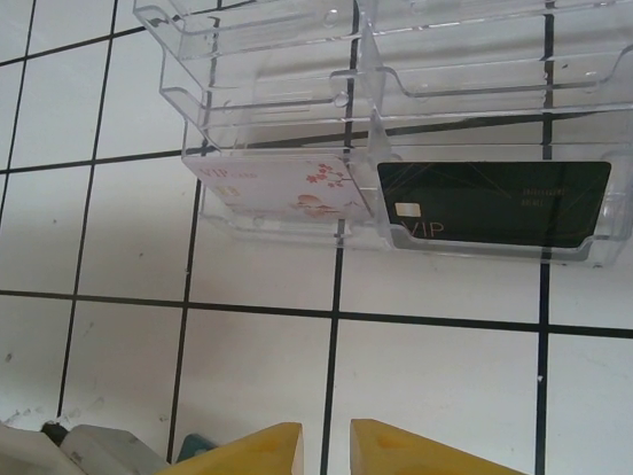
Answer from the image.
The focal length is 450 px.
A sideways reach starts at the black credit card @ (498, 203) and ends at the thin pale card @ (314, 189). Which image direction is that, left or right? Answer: left
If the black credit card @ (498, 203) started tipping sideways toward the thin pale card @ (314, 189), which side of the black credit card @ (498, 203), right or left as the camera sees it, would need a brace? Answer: left
